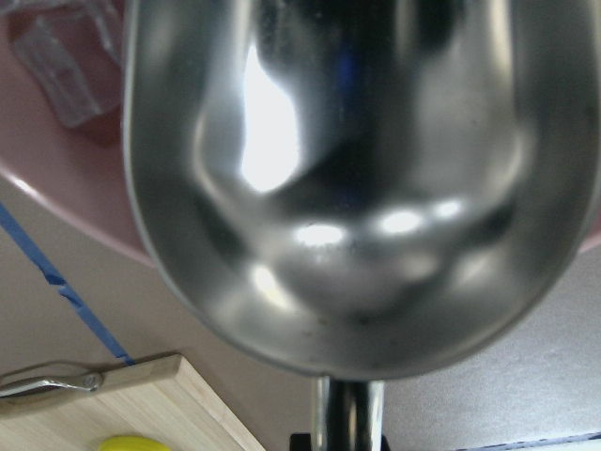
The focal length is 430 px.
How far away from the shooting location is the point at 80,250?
0.790ft

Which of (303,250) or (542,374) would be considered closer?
(303,250)

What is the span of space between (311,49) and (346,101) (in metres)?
0.01

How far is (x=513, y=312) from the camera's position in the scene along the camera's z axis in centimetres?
10.0

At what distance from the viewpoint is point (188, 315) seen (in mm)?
271

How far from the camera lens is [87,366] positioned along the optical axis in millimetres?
306

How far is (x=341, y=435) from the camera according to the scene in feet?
0.33

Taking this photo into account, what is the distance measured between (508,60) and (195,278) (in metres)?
0.08

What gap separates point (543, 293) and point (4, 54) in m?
0.14

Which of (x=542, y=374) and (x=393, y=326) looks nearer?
(x=393, y=326)

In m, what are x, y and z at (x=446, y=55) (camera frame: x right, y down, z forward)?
(0.031, -0.036, 0.093)

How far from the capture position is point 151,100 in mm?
93

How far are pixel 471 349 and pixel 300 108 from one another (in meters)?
0.07

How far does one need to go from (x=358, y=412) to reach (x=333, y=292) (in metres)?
0.03

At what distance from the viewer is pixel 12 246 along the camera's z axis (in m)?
0.24

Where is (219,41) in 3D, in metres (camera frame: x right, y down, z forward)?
(-0.018, -0.039, 0.093)

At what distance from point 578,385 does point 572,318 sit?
79 mm

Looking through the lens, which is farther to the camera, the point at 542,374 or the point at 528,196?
the point at 542,374

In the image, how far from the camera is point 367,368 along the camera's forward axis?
95 millimetres

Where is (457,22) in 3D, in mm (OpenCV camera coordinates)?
(33, -43, 93)

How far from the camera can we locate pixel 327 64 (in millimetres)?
91
